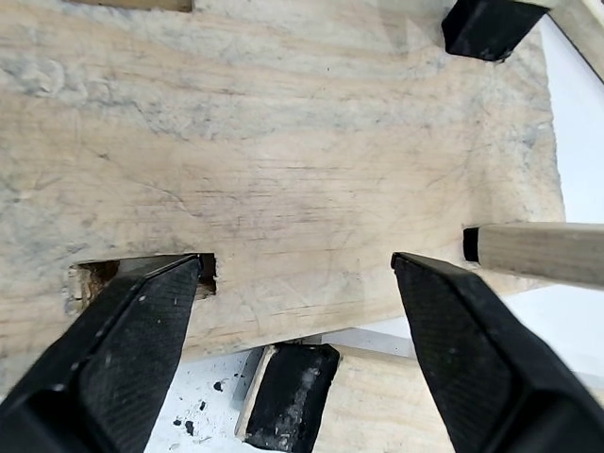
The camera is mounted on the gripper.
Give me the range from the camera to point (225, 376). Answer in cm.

Approximately 11.8 cm

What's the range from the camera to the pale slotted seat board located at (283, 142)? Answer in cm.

Approximately 11.5 cm

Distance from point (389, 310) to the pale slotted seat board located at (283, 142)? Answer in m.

Approximately 0.084 m

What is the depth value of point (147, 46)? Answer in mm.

Approximately 103 mm

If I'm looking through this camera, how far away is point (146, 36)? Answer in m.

Approximately 0.103 m

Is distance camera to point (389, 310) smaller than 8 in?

Yep

